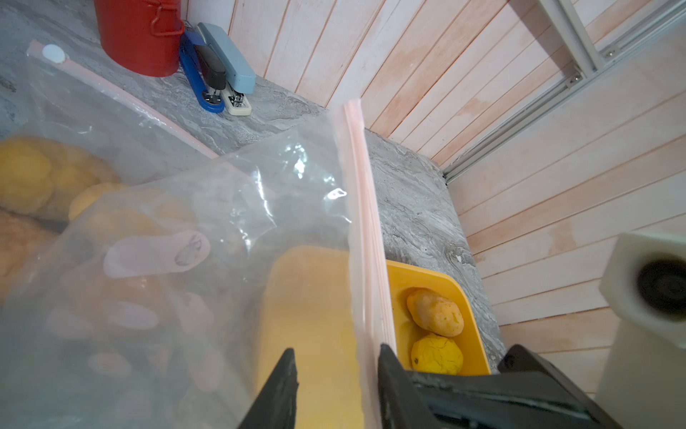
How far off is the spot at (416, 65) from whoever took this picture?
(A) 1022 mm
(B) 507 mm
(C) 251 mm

B

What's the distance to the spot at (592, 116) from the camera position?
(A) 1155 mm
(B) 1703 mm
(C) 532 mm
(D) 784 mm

C

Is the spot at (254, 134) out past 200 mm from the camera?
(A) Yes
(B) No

A

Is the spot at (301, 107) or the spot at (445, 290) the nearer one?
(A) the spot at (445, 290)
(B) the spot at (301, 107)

A

